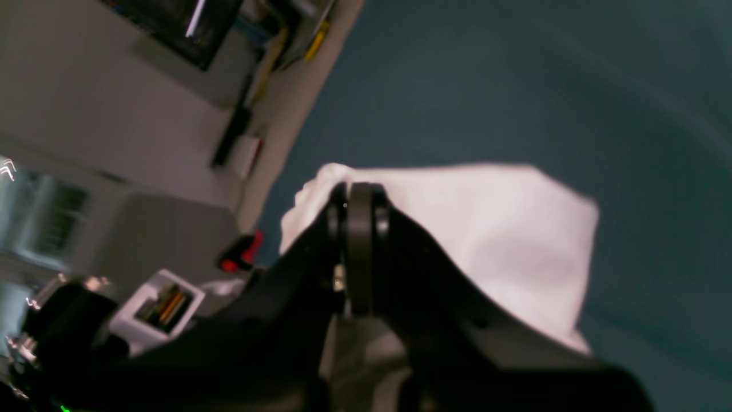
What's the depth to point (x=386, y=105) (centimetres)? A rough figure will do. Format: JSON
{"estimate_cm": 34}
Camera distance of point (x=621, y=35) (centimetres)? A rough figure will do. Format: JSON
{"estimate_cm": 17}
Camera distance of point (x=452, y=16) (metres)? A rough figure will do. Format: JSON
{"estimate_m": 0.31}
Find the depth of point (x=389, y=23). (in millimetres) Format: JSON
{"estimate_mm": 417}
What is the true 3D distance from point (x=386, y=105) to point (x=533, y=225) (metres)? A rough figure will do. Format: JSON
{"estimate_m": 0.22}
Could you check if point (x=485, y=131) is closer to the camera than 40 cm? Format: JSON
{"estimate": true}
